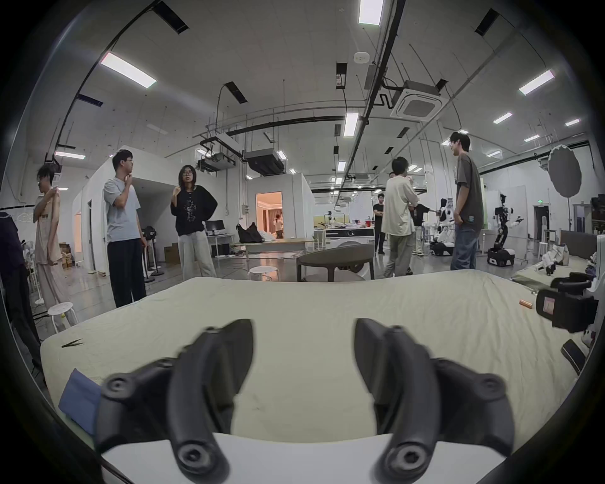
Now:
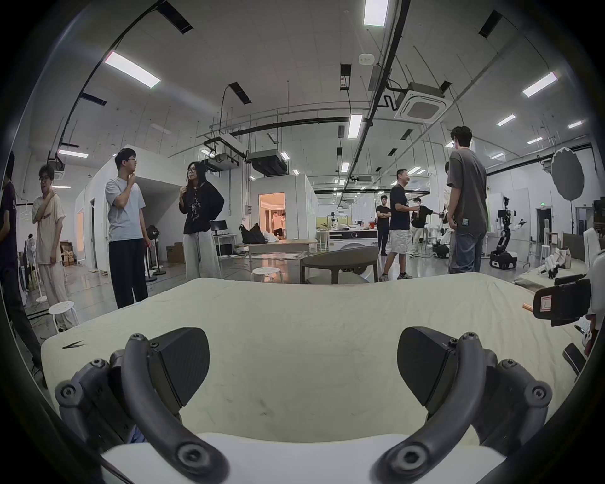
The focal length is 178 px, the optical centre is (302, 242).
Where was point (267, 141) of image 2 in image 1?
[263, 140]
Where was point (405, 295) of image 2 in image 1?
[400, 292]
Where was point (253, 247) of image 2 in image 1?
[250, 247]
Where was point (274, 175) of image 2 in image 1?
[271, 174]
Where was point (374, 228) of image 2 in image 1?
[371, 226]
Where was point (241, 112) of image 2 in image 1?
[237, 111]
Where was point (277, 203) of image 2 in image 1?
[274, 202]
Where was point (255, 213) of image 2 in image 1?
[252, 212]
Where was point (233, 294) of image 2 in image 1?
[229, 293]
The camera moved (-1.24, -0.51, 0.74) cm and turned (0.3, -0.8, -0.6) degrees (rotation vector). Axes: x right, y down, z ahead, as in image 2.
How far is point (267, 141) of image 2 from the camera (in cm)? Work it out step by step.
Match in image 1: (263, 140)
Lens distortion: too large to triangulate
Depth by eye ≈ 755.1 cm
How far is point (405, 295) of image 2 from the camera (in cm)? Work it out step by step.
Match in image 1: (400, 292)
Lens distortion: too large to triangulate
Depth by eye ≈ 72.3 cm
